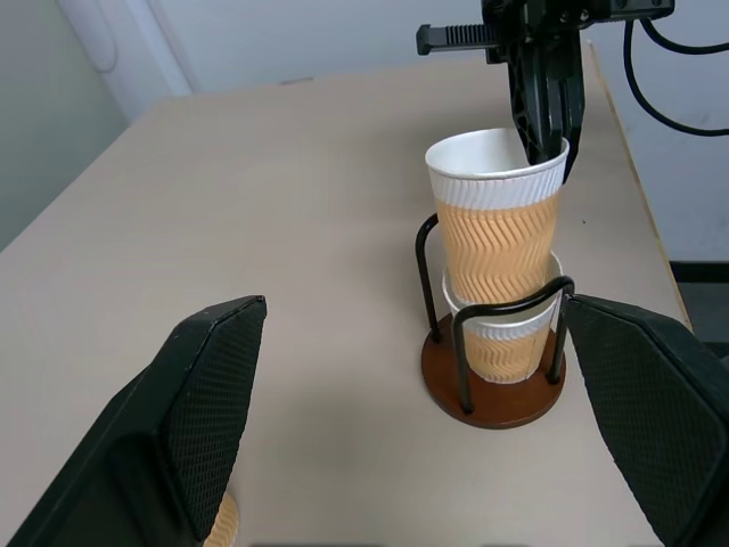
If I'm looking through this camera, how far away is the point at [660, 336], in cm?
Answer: I'd say 7.2 cm.
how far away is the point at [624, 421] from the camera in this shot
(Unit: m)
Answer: I'd estimate 0.080 m.
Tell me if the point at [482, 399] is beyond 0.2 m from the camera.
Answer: yep
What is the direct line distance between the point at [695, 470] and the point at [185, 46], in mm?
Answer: Estimated: 1026 mm.
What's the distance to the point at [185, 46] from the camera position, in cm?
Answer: Somewhere near 87.6 cm.
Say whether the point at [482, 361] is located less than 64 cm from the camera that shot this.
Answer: yep
